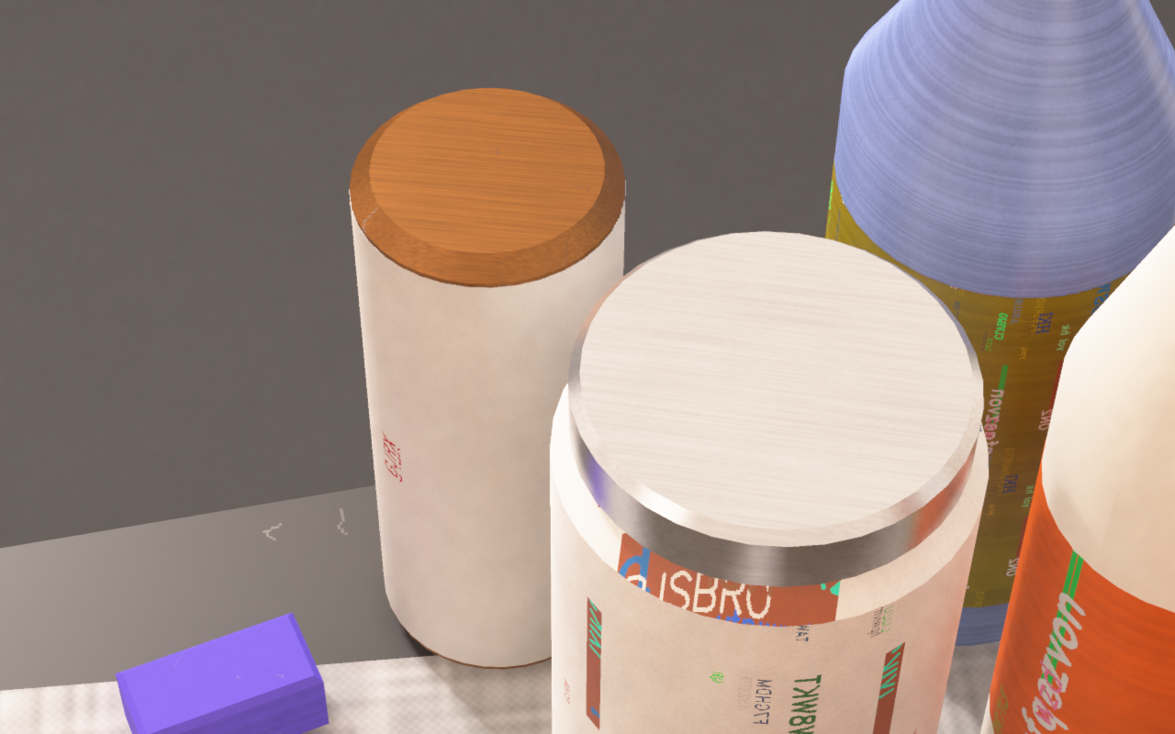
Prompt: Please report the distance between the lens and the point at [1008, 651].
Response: 49.7 centimetres

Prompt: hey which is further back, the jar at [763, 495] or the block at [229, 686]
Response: The block

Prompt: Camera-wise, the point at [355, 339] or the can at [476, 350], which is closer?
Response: The can at [476, 350]

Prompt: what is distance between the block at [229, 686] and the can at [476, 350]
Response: 10.8 centimetres

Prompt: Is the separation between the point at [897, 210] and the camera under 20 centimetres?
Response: No

